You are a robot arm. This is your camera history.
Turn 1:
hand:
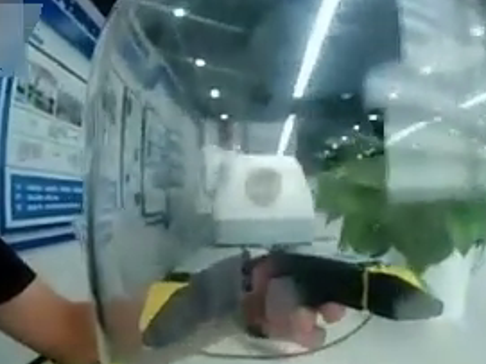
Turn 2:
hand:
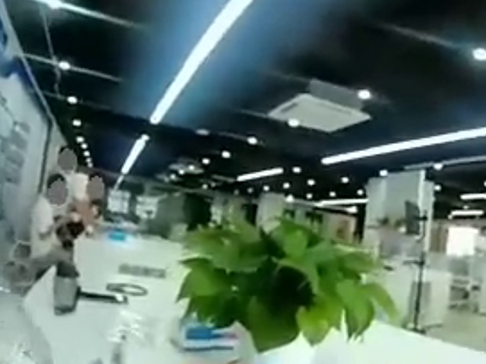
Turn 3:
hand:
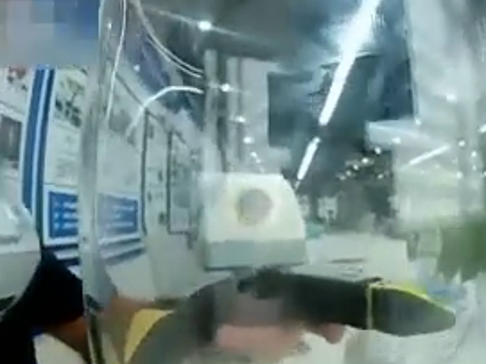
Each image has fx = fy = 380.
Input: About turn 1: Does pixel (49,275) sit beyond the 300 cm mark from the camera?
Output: nope
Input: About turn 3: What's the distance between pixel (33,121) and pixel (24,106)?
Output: 11 cm
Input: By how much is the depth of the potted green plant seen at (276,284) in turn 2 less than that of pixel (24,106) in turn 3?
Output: 114 cm
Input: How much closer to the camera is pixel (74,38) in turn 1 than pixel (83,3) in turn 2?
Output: 56 cm
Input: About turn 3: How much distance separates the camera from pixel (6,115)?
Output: 156 cm
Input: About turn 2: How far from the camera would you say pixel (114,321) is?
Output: 92 cm
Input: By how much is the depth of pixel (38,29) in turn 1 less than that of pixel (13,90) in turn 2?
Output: 165 cm
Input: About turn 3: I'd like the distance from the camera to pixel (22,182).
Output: 170 cm
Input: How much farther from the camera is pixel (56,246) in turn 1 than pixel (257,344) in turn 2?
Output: 182 cm
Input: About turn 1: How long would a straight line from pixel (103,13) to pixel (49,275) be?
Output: 224 cm
